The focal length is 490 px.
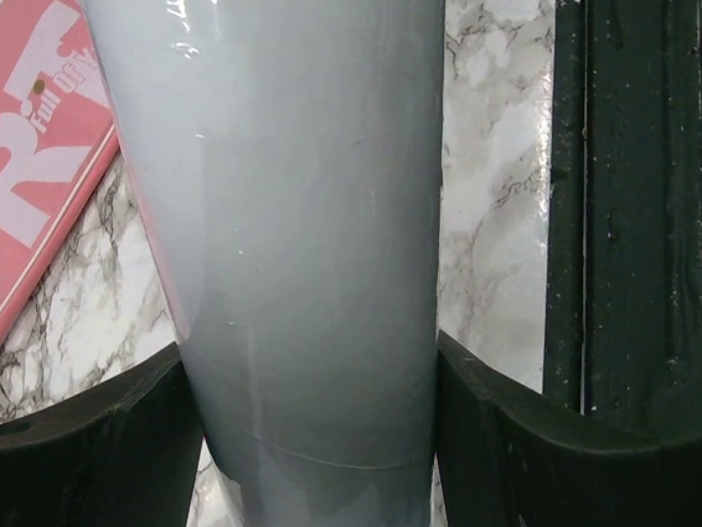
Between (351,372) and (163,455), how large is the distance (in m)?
0.05

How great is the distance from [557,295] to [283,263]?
252 millimetres

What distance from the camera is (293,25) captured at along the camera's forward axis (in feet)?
0.21

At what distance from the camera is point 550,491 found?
0.196 ft

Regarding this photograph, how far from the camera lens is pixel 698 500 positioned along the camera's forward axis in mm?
40

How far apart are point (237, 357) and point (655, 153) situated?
0.30 metres

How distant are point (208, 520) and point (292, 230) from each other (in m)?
0.29

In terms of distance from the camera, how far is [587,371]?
11.12 inches

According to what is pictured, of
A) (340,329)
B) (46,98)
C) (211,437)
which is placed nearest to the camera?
(340,329)

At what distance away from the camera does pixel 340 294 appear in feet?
0.27

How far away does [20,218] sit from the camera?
13.67 inches

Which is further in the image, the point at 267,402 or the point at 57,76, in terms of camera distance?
the point at 57,76

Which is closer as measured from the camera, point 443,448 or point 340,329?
point 340,329

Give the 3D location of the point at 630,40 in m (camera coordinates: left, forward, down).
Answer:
(-0.175, 0.309, -0.139)

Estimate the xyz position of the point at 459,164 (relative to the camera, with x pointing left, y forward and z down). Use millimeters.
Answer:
(-69, 313, -63)

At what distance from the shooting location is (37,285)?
0.35 m

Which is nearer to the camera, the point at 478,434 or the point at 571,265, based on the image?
the point at 478,434

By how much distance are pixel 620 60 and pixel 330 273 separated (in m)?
0.31

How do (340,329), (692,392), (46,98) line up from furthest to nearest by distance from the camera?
(46,98) > (692,392) > (340,329)

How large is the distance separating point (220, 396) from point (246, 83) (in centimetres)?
6.0

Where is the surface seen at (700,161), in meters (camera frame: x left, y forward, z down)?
(-0.204, 0.287, -0.059)

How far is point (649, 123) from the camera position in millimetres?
298

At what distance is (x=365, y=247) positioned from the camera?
0.08 metres
